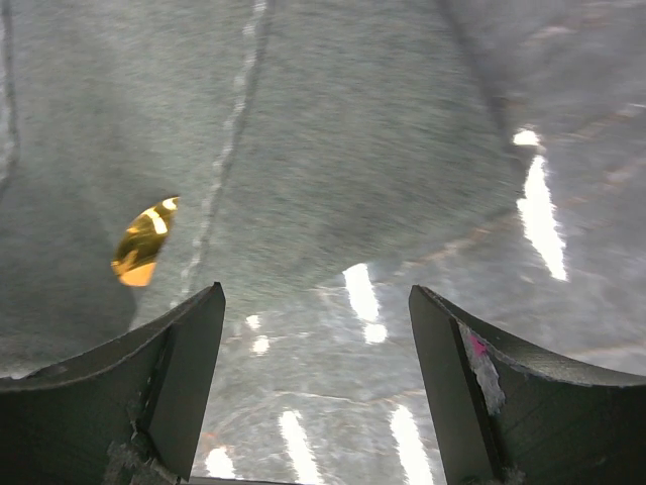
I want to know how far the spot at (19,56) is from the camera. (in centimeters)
24.4 centimeters
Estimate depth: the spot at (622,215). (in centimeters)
15.9 centimeters
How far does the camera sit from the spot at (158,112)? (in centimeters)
22.0 centimeters
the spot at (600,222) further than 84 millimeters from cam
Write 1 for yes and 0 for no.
1
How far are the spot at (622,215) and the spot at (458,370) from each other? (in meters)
0.115 meters
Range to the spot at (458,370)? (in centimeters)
9.9 centimeters
